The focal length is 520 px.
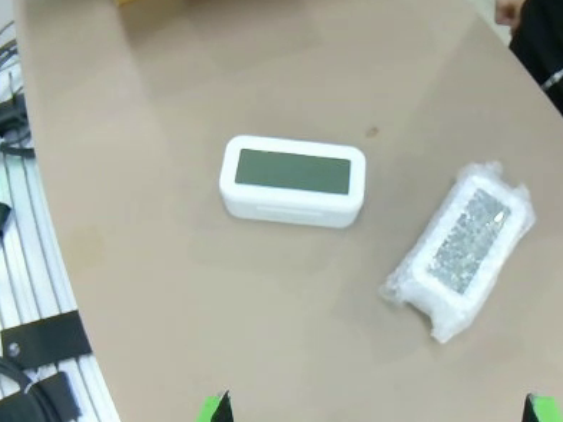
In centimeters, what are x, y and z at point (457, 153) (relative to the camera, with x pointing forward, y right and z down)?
(55.5, 19.5, -6.6)

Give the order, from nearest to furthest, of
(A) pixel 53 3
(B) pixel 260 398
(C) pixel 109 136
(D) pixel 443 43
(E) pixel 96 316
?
(B) pixel 260 398 → (E) pixel 96 316 → (C) pixel 109 136 → (D) pixel 443 43 → (A) pixel 53 3

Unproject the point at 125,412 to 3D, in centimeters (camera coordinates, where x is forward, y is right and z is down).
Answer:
(44.2, -14.9, 18.2)

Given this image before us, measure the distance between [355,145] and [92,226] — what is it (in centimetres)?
29.4

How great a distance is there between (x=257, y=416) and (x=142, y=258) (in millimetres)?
191

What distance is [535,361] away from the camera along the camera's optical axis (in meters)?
0.454

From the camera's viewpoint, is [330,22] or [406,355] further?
[330,22]

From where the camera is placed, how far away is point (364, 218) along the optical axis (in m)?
0.522

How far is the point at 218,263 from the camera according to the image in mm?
503

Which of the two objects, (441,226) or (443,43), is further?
(443,43)

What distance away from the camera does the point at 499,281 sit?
19.32 inches

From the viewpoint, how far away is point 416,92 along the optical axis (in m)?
0.591

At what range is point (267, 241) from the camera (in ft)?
1.682

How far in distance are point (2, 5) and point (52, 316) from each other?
6.037 feet

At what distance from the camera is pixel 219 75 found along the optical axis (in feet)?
1.976

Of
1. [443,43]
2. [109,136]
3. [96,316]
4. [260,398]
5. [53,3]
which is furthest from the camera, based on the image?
[53,3]

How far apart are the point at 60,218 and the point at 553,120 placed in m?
0.587

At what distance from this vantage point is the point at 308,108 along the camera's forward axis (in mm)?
580

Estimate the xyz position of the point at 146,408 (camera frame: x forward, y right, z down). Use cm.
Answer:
(44.4, -12.8, 17.8)

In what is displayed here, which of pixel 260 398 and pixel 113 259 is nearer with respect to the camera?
pixel 260 398

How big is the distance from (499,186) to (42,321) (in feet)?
1.854

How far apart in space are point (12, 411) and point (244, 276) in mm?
363

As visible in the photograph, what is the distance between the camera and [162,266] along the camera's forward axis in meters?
0.502
